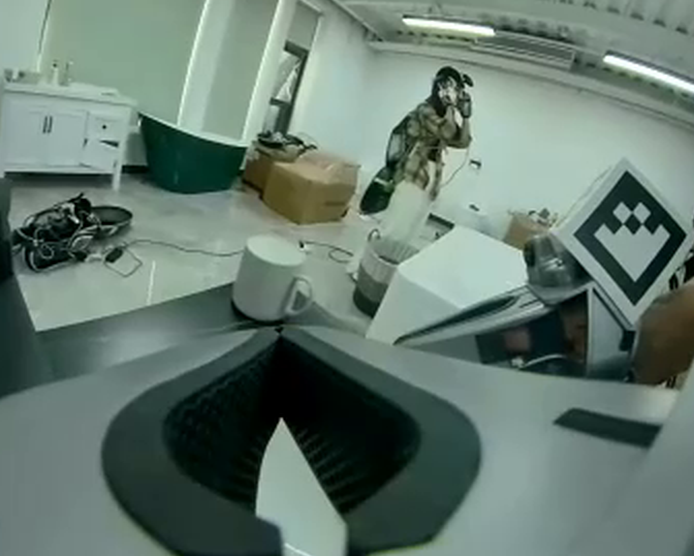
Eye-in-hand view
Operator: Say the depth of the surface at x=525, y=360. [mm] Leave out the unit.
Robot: 197
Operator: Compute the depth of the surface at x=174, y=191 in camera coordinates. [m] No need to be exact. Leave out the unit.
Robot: 2.49
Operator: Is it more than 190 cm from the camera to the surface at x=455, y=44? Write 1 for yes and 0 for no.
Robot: 1
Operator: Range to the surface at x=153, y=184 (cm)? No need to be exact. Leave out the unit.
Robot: 243
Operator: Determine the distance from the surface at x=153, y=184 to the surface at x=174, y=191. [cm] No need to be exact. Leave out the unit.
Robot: 22
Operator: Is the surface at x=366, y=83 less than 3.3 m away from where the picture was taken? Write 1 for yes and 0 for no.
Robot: 0
